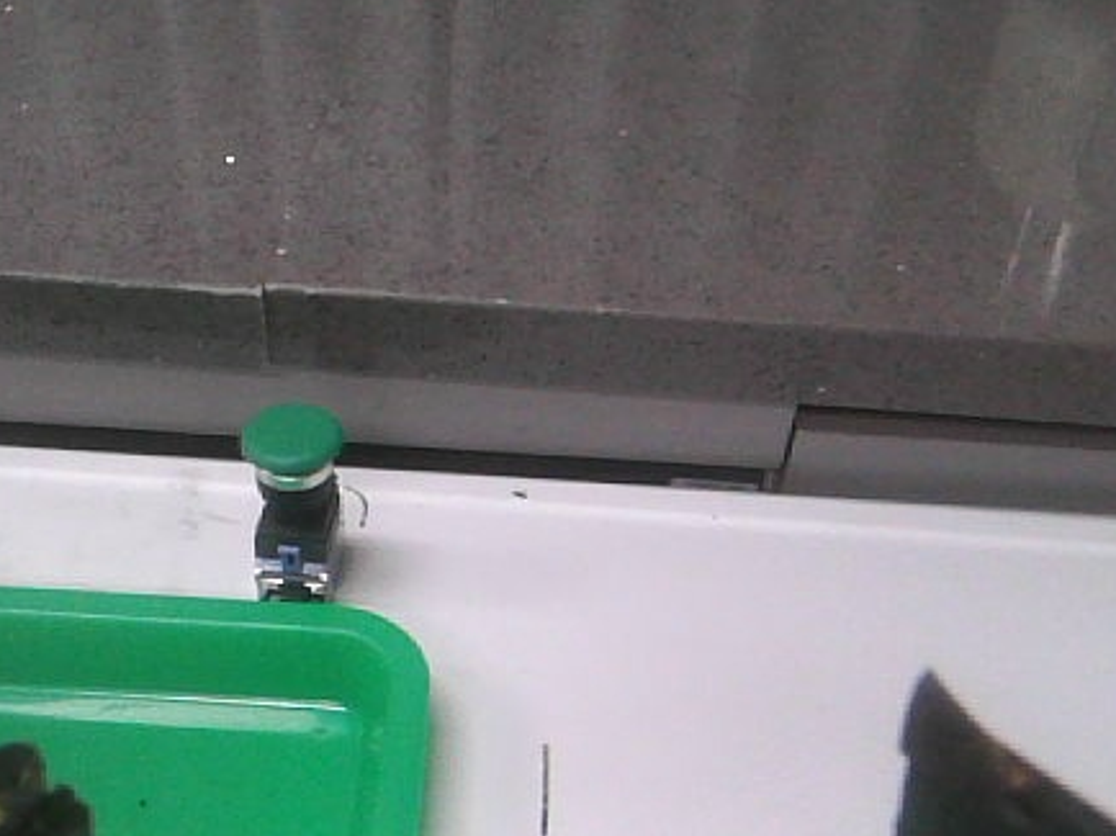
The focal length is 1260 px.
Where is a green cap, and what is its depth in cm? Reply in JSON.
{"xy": [297, 438], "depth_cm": 46.8}
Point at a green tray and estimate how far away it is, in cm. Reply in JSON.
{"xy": [240, 742], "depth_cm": 45.1}
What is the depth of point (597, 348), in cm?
51.6
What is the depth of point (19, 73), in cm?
65.3
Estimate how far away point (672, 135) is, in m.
0.63
